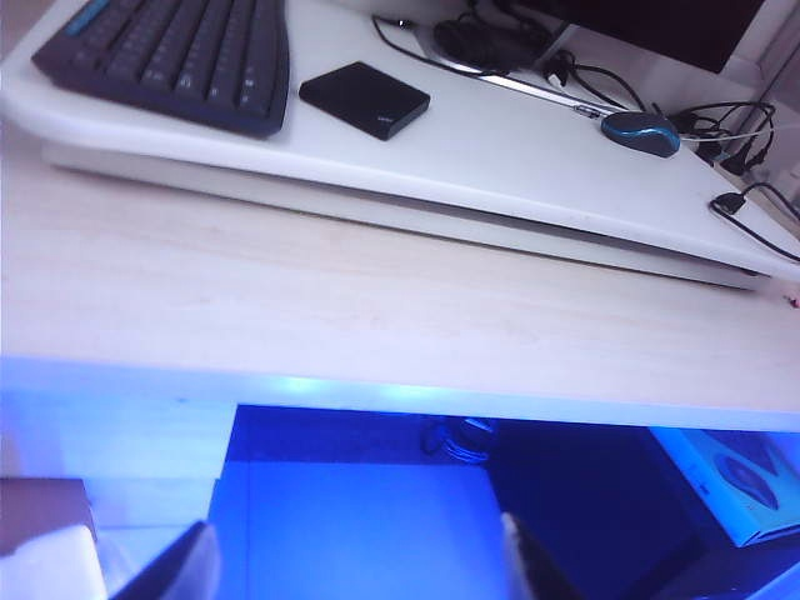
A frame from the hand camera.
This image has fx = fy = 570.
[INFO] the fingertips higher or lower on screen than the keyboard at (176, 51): lower
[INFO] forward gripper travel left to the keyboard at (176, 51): 35.4 cm
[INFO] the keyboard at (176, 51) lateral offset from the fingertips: 15.2 cm left
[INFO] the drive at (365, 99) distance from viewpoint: 47.1 cm
